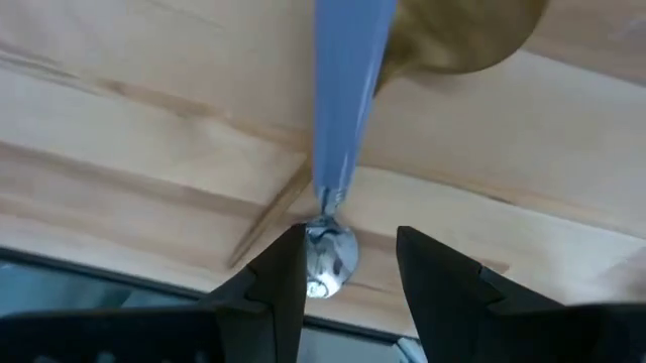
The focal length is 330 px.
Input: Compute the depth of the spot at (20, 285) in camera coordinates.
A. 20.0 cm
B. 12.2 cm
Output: A. 20.0 cm
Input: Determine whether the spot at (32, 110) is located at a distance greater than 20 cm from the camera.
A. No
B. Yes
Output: A. No
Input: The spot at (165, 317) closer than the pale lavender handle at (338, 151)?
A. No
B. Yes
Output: B. Yes
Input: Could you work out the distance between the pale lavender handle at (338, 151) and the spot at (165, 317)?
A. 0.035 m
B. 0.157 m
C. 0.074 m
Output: C. 0.074 m
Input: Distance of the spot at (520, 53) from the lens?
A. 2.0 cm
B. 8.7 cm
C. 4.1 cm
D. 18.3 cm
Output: B. 8.7 cm
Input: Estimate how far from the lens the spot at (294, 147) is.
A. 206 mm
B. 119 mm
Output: B. 119 mm
